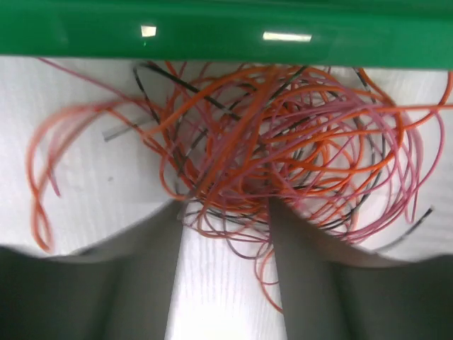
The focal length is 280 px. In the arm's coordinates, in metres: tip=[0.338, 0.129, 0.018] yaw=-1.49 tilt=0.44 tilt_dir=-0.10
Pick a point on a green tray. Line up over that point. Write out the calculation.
Green tray: at (357, 20)
Going straight down, the gripper lands at: (224, 206)
Gap right in the image ≈ 0.029 m
Gap up in the image ≈ 0.085 m
Image right, in the arm's axes = (cos(yaw), sin(yaw)) = (cos(-1.49), sin(-1.49)) = (0.081, -0.997)
Image up, in the arm's axes = (-sin(yaw), cos(yaw)) = (0.997, 0.081)
Move = gap right · image right + gap up · image up = 0.029 · (0.081, -0.997) + 0.085 · (0.997, 0.081) = (0.087, -0.022) m
Target = tip + move = (0.338, 0.129) + (0.087, -0.022) = (0.425, 0.107) m
Distance to move = √(0.087² + (-0.022)²) = 0.090 m
Lined up already (within 0.02 m)? 0.090 ≥ 0.02, so no
